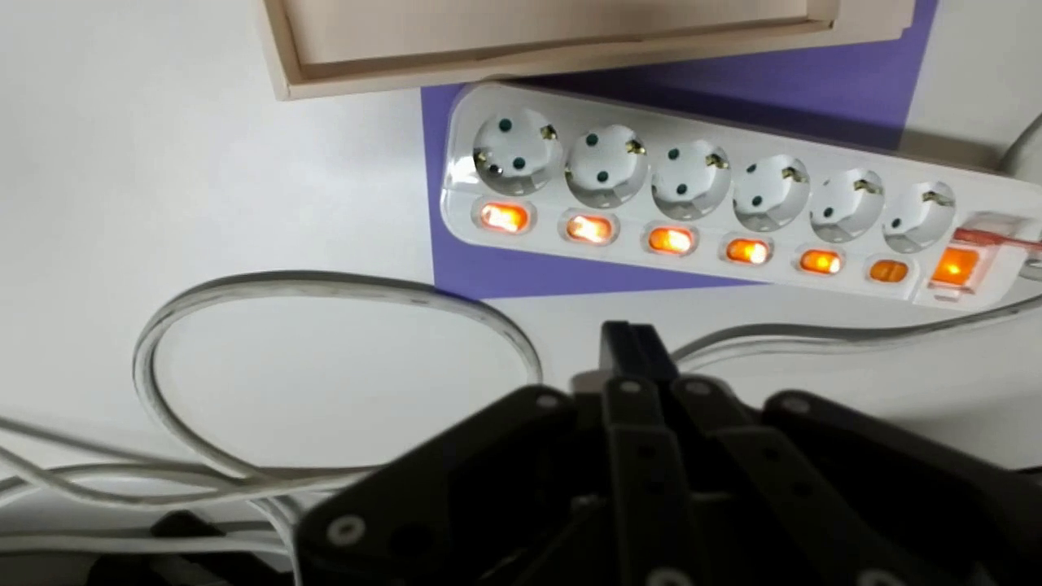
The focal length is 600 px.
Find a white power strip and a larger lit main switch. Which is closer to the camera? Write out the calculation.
White power strip: at (720, 218), depth ≈ 29.0 cm
Larger lit main switch: at (953, 267), depth ≈ 32.3 cm
Compare the depths: 29.0 < 32.3
Closer to the camera: white power strip
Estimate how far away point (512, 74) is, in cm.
26.1
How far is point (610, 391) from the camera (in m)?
0.126
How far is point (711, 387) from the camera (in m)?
0.128
